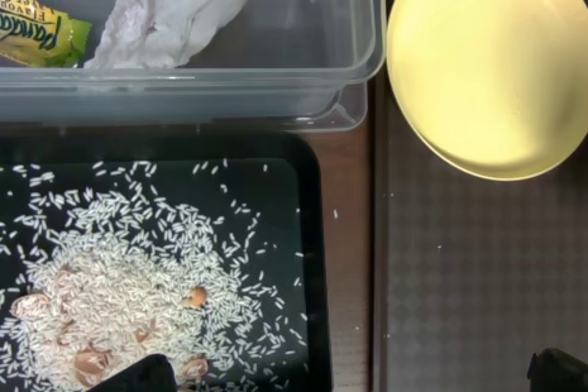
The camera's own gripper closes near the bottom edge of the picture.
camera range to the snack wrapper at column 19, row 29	24.4 cm
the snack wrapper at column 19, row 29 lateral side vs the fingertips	left
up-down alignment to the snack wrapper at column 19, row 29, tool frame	up: 7.2 cm
